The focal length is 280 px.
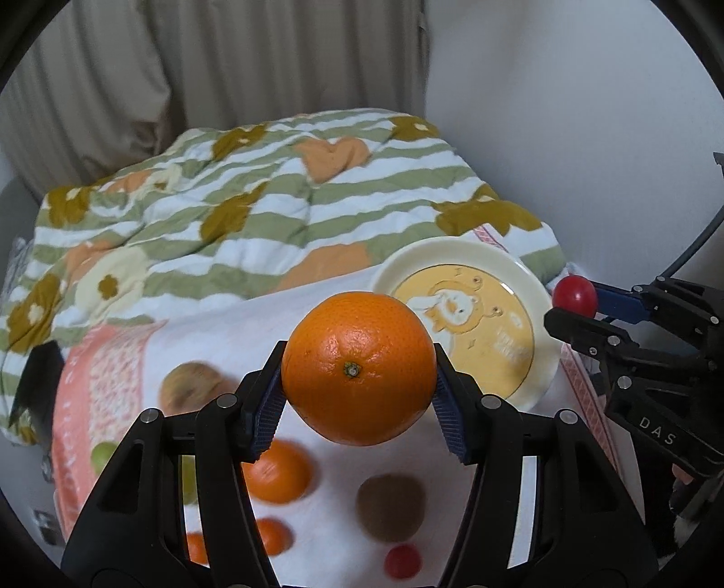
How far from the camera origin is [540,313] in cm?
25.2

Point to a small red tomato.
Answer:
[402, 561]

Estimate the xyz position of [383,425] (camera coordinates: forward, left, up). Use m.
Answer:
(0.085, -0.008, -0.050)

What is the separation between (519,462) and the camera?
1.87 inches

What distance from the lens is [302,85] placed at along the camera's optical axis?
3.313ft

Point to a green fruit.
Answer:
(104,456)

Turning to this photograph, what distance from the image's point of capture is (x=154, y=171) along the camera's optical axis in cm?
76.3

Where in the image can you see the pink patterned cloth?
[97,380]

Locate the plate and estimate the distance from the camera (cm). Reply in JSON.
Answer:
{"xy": [453, 253], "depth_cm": 30.2}

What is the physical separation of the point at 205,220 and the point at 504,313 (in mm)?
673

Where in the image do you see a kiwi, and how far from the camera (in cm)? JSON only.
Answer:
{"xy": [390, 507], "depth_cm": 14.5}

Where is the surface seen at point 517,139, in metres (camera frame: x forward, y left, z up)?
(0.691, -0.490, 0.429)

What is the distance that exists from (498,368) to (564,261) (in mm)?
388

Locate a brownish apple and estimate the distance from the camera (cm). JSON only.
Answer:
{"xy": [192, 391], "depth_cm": 17.4}

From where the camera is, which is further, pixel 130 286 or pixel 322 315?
pixel 130 286

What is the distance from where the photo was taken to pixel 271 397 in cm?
8.3

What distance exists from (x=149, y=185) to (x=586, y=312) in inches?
42.38

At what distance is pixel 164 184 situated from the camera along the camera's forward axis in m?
0.742

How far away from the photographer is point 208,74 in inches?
31.73

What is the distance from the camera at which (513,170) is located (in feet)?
2.506

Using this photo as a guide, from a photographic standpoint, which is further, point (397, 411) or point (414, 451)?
point (414, 451)

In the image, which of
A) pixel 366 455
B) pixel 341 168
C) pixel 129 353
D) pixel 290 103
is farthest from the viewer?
pixel 290 103

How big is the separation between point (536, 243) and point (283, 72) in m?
1.159
